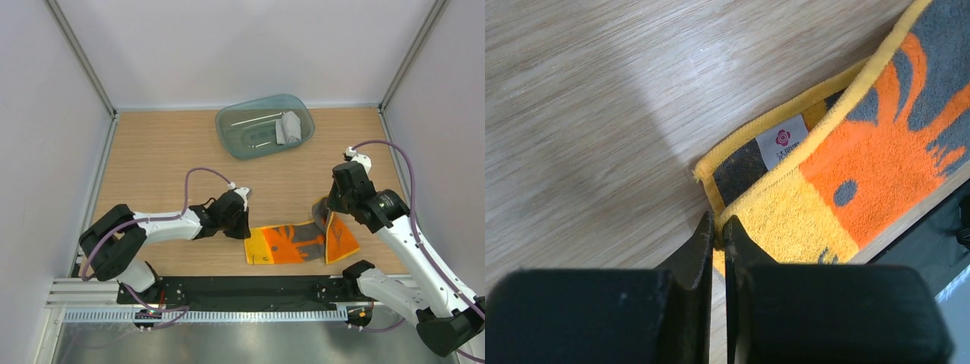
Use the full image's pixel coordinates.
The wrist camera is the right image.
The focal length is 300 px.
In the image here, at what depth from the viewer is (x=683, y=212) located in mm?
154

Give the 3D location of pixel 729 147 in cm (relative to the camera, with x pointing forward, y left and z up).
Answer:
(15.1, -0.1, 1.8)

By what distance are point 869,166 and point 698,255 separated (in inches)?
5.94

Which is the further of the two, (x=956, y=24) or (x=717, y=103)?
(x=956, y=24)

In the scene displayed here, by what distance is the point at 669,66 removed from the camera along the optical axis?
12.9cm

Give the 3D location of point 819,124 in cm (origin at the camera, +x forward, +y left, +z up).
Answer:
(15.3, -4.7, 3.1)

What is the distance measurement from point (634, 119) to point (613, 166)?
2.3cm

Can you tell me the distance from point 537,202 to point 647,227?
4.9 cm

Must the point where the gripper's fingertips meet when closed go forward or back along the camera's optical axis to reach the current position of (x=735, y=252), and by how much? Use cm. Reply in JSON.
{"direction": "back", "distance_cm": 5.6}

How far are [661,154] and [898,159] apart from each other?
6.33 inches

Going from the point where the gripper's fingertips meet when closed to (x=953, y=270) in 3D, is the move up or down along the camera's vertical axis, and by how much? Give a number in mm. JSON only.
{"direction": "down", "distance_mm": 72}

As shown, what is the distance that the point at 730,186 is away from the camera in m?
0.16

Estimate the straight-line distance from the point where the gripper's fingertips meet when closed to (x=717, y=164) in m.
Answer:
0.03

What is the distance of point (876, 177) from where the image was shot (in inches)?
7.91

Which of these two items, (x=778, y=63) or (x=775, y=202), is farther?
(x=775, y=202)

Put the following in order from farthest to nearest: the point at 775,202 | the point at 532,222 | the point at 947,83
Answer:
the point at 947,83, the point at 775,202, the point at 532,222

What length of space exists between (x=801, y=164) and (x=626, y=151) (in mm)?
94

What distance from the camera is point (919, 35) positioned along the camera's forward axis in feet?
0.56

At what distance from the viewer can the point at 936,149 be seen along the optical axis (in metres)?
0.21

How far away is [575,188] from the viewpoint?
0.13 metres

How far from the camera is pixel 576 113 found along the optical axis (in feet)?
0.39

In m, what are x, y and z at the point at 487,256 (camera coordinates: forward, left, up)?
(0.121, 0.099, -0.030)

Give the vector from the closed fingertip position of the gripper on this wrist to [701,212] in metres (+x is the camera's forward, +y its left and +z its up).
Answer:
(0.009, 0.011, 0.003)

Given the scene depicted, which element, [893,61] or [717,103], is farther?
[893,61]

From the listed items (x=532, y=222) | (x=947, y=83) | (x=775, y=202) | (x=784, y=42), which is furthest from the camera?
(x=947, y=83)

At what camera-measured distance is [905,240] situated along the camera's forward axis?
25.3 centimetres

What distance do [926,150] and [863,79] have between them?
0.09m
